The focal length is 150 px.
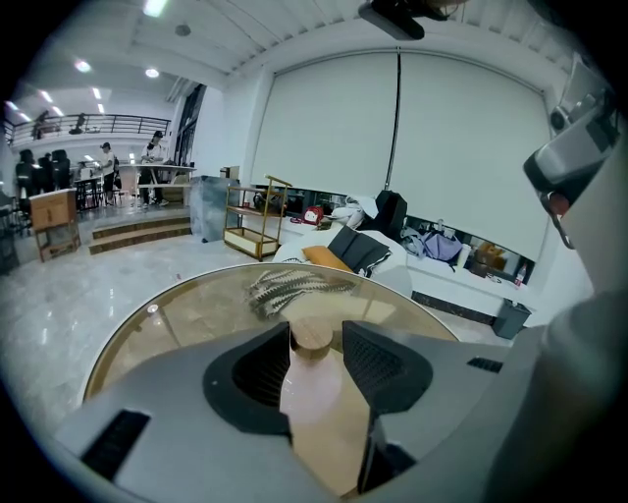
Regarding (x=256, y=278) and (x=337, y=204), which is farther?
(x=337, y=204)

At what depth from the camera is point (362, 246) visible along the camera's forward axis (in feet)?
3.06

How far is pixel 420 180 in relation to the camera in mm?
1038

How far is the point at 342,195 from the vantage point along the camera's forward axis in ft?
4.83

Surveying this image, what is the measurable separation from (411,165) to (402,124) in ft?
1.34

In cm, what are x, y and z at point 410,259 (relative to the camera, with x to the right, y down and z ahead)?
(71.8, 7.8, 100.4)

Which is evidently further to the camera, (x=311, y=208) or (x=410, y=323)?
(x=311, y=208)

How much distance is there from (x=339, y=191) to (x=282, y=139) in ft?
3.26

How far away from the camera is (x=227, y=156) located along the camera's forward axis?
1.80 meters

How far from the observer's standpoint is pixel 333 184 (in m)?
1.42

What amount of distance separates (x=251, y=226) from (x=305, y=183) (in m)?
0.84

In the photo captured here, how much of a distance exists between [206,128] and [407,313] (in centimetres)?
380.8

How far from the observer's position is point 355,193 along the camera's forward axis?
135.2 cm

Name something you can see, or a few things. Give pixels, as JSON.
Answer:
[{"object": "glass table", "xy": [176, 304]}, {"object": "striped throw", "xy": [293, 288]}, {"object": "container", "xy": [314, 340]}]

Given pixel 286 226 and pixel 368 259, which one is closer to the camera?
pixel 368 259

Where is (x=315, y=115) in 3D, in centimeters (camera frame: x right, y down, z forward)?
(0.0, -147.7, 129.9)

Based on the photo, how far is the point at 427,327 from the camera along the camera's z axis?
0.655 ft

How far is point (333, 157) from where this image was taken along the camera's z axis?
1.35 metres
